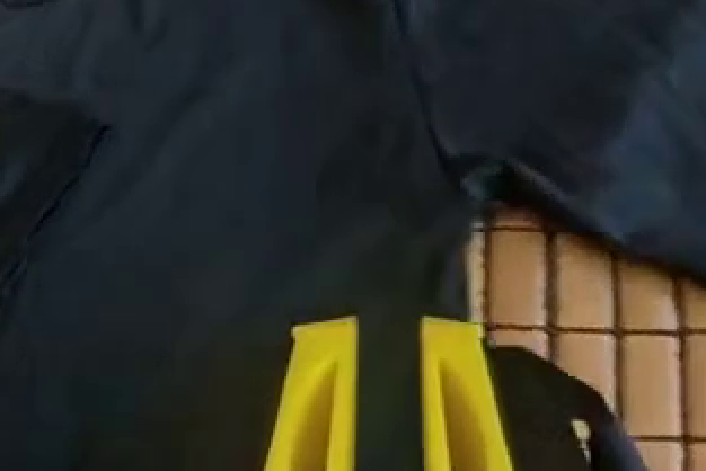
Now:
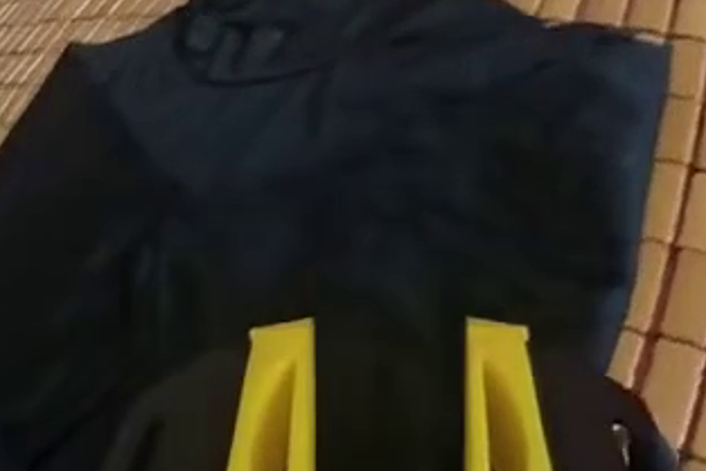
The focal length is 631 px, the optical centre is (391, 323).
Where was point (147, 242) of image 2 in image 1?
[4, 151]
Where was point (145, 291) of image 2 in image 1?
[14, 192]
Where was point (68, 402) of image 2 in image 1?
out of view
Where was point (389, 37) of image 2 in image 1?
out of view
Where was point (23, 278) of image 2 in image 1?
out of view
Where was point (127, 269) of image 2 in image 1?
out of view
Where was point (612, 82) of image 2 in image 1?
out of view
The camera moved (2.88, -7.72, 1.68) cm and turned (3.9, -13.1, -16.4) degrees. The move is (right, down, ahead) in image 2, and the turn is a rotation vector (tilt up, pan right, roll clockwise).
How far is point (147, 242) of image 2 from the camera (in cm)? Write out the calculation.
Same point in image 1: (4, 151)
Lens distortion: too large to triangulate
Estimated depth ≈ 34.7 cm
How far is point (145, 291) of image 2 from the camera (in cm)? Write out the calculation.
Same point in image 1: (14, 192)
Lens distortion: too large to triangulate
Estimated depth ≈ 33.3 cm
